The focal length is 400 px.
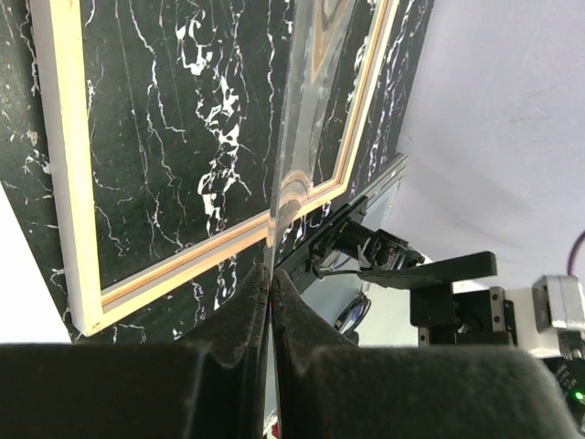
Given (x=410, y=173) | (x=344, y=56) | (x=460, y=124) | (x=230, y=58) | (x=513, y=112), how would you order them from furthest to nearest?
(x=410, y=173)
(x=460, y=124)
(x=513, y=112)
(x=344, y=56)
(x=230, y=58)

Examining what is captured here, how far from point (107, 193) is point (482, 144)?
0.729 metres

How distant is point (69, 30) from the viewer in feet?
0.648

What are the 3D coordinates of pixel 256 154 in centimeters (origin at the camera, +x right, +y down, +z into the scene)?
(-3.9, -6.9, 41.9)

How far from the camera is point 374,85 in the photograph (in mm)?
554

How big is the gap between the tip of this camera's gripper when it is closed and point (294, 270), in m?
0.511

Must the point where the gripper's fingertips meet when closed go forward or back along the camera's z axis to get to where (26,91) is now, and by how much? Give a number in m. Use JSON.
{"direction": "forward", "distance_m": 0.061}

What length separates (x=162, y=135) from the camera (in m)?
0.303

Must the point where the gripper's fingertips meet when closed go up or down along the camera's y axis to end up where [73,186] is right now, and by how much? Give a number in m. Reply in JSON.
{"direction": "up", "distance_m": 0.040}

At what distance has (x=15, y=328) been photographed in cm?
26.2

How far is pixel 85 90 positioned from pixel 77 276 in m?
0.127

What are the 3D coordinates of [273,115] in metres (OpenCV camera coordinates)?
(-0.020, -0.109, 0.418)

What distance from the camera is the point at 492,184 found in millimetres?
817

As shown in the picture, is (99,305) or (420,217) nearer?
(99,305)

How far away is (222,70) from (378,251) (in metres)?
0.445

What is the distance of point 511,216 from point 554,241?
0.091m

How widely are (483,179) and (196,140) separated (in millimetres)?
680

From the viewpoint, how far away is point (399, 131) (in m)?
0.805

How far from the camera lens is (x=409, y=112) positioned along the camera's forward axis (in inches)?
33.16

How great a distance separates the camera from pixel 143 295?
33.3 centimetres

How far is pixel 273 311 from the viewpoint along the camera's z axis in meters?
0.098

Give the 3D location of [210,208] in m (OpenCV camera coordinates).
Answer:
(-0.082, -0.011, 0.393)

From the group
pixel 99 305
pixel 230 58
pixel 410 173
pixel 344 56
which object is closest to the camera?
pixel 99 305

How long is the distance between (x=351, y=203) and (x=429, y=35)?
1.135 ft

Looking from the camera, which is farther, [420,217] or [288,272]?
[420,217]

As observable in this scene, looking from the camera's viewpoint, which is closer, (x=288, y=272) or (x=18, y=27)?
(x=18, y=27)

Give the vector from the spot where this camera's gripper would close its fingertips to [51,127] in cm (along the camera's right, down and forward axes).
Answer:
(-13.1, -7.3, 7.4)
